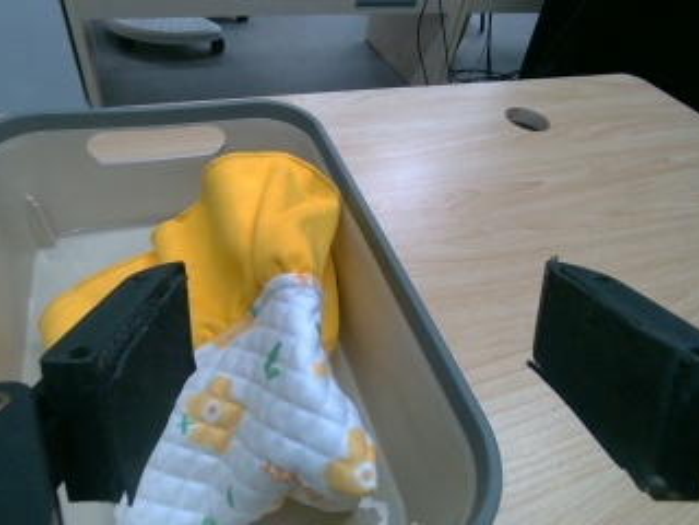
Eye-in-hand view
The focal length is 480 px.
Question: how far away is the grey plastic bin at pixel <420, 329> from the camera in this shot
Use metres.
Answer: 0.201 metres.

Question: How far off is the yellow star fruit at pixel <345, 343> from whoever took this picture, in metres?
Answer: I'd need a view that shows the yellow star fruit, and this one doesn't.

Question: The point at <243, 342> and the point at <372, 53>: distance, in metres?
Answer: 2.005 metres.

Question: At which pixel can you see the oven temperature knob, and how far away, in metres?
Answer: This photo doesn't show any oven temperature knob.

